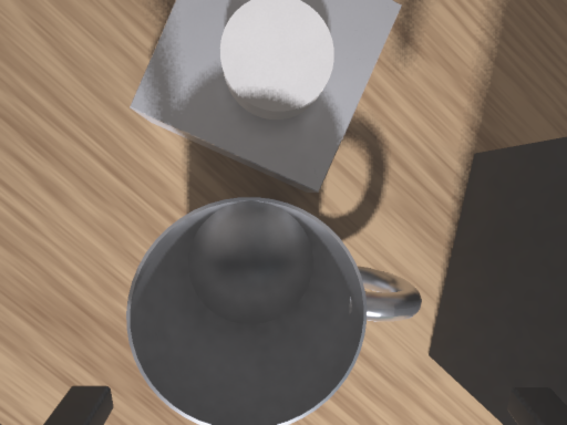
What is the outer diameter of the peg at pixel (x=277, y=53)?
45 mm

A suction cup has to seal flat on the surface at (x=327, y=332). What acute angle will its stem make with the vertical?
89 deg

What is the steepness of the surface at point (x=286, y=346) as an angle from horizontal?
89 deg

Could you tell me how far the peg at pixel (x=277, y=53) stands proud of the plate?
17 mm

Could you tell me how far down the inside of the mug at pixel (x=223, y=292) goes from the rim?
84 mm

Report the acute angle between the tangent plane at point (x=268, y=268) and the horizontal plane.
0 deg

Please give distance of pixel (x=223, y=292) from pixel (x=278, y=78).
111 mm

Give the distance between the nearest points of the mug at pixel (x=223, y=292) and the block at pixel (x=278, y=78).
12 mm

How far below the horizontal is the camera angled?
84 deg

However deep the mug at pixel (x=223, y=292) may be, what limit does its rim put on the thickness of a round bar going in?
70 mm

